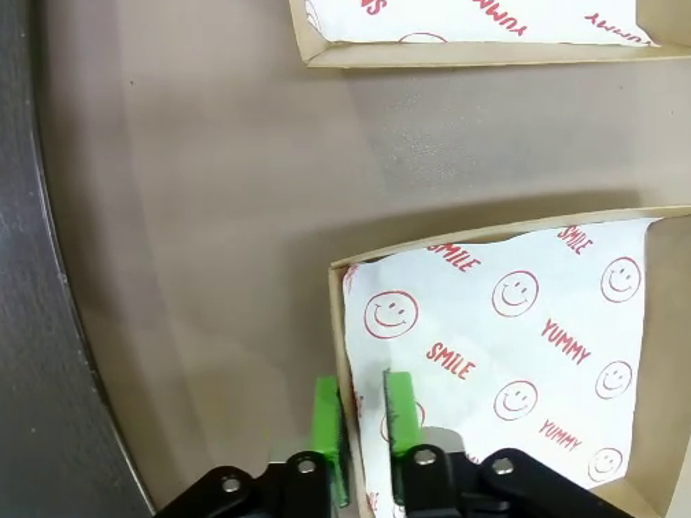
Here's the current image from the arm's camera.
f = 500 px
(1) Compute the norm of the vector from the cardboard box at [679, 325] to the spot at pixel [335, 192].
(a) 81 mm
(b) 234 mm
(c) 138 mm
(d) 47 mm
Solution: c
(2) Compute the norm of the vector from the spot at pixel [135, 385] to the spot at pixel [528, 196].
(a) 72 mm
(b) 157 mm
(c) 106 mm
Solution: b
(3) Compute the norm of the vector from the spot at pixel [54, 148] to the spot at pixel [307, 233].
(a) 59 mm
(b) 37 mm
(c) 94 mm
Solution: c
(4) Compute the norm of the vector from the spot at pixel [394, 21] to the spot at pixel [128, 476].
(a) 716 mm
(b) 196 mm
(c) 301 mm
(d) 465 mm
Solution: b
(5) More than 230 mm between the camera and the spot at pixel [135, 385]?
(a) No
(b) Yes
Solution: a
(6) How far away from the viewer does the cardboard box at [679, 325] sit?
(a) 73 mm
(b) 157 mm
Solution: b
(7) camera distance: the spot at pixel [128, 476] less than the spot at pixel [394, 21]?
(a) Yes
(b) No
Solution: b
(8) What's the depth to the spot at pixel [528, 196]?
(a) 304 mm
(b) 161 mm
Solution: b
